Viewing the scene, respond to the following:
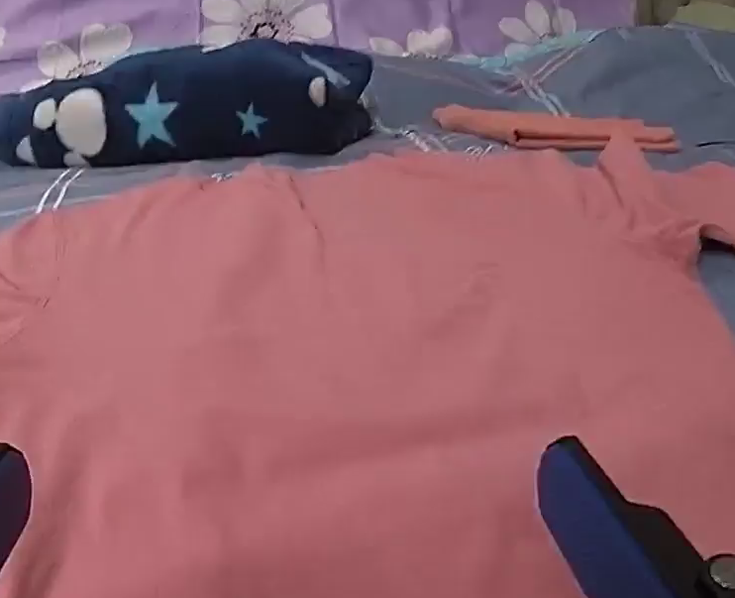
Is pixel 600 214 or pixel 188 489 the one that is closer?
pixel 188 489

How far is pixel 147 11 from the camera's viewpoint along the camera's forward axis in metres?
0.956

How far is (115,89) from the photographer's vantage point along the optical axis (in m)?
0.495

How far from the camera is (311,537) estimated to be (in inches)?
7.88

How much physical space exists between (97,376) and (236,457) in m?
0.081

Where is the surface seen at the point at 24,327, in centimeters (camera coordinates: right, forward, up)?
(-17.5, 27.9, -1.6)

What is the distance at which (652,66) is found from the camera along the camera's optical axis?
0.834 metres

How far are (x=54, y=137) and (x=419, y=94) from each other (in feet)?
1.549

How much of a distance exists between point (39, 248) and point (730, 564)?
38.2 centimetres

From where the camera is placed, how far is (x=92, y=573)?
17.9 centimetres

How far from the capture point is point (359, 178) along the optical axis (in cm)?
43.9

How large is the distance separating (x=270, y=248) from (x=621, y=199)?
24.7 cm

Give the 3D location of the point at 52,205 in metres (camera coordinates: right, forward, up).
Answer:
(-0.229, 0.401, 0.067)

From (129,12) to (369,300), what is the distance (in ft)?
2.996

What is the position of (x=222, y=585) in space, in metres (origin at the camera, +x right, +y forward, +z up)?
(-0.045, 0.182, -0.095)

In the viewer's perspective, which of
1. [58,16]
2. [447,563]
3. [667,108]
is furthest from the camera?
[58,16]

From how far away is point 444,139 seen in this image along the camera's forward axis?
53.2cm

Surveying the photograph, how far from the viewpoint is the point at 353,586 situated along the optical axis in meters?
0.186

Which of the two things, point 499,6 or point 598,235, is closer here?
point 598,235

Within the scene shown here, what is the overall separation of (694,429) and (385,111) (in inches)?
22.60

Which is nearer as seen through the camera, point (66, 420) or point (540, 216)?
point (66, 420)

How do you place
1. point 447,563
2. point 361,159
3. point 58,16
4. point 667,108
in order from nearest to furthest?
1. point 447,563
2. point 361,159
3. point 667,108
4. point 58,16

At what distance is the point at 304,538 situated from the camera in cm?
20.0
